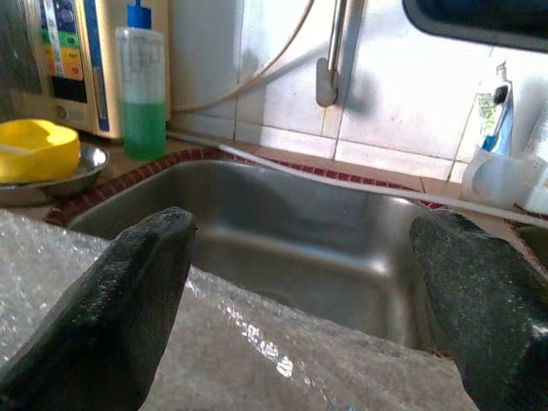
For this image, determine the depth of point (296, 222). 0.565 m
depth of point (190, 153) 0.558 m
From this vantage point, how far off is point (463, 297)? 0.075 m
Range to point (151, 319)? 0.071 m
